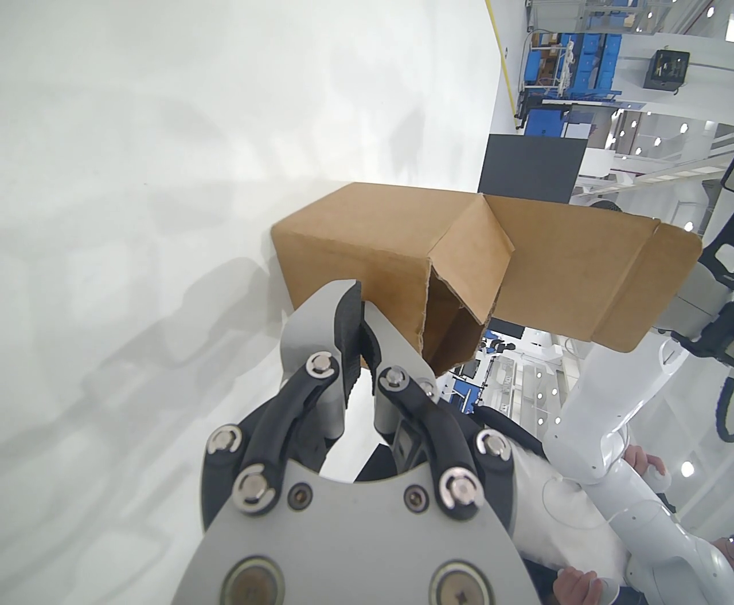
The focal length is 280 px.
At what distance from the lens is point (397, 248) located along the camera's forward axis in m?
0.104

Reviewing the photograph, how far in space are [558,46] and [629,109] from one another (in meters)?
2.051

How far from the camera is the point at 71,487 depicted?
3.16 inches

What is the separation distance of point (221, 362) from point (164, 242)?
0.059 m

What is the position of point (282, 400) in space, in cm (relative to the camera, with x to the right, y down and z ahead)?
(-2.0, 2.5, 7.3)

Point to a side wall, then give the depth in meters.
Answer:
[386,286], 0.112 meters

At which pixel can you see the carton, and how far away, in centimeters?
(355, 246), 10.9 centimeters

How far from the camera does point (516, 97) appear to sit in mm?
4914

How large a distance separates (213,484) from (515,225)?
160 mm

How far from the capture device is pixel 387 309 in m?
0.119

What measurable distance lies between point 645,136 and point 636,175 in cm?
82.1

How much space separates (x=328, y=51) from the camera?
12.8 cm

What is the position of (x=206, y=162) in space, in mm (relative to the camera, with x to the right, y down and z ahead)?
(-54, -51, 95)

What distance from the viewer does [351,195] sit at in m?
0.151

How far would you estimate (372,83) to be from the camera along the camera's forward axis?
0.166 m

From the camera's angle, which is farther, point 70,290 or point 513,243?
point 513,243

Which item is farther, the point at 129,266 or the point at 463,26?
the point at 463,26

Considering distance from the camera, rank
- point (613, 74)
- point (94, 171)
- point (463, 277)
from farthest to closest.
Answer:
1. point (613, 74)
2. point (463, 277)
3. point (94, 171)

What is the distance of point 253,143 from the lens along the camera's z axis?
0.356ft
